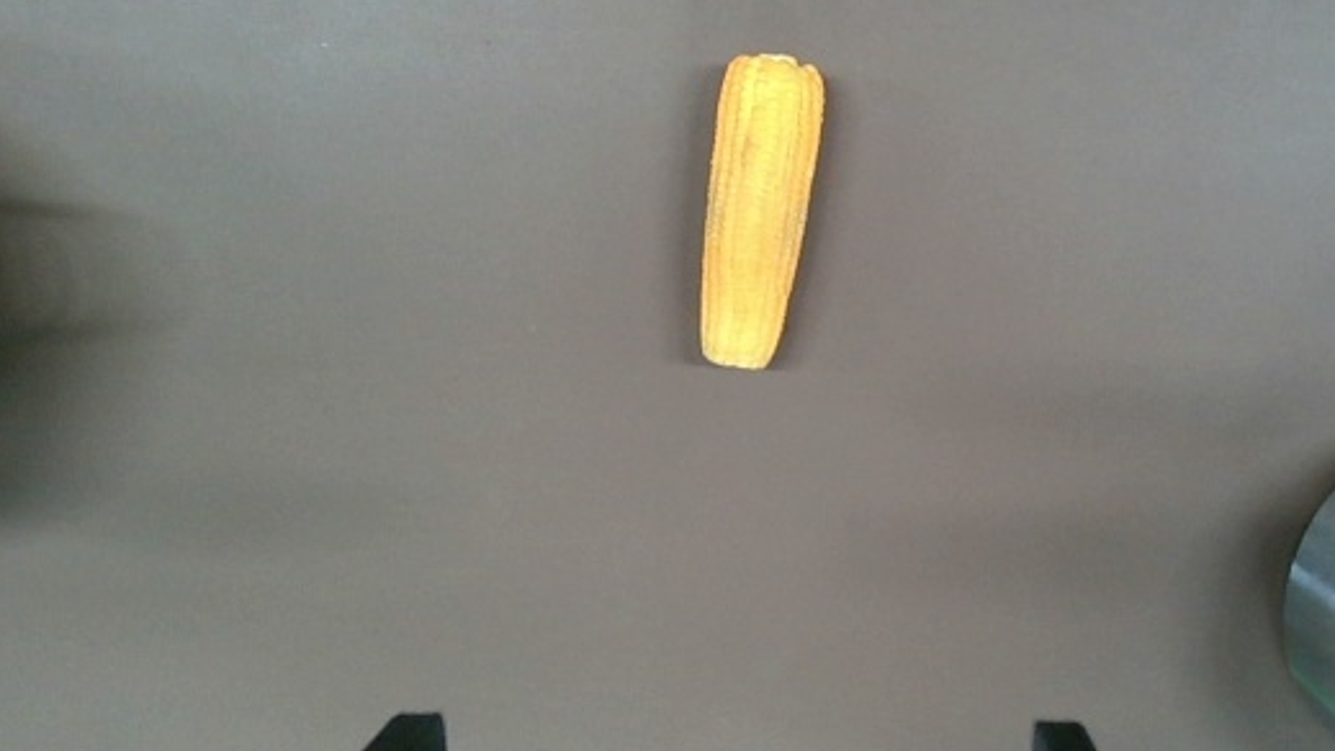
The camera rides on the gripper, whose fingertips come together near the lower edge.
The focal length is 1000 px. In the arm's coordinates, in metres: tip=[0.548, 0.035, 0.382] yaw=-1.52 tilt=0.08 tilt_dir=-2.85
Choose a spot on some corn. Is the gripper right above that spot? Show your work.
Corn: at (770, 109)
Going straight down, the gripper lands at: (772, 353)
Offset right in the image: about 0.002 m
Offset up in the image: about 0.125 m
Image right, in the arm's axes = (cos(yaw), sin(yaw)) = (cos(-1.52), sin(-1.52)) = (0.051, -0.999)
Image up, in the arm's axes = (-sin(yaw), cos(yaw)) = (0.999, 0.051)
Move = offset right * image right + offset up * image up = 0.002 * (0.051, -0.999) + 0.125 * (0.999, 0.051) = (0.125, 0.004) m
Goal = tip + move = (0.548, 0.035) + (0.125, 0.004) = (0.673, 0.039) m
Distance to move = sqrt(0.125^2 + 0.004^2) = 0.125 m
Lined up (within 0.02 m)? 0.125 >= 0.02, so no
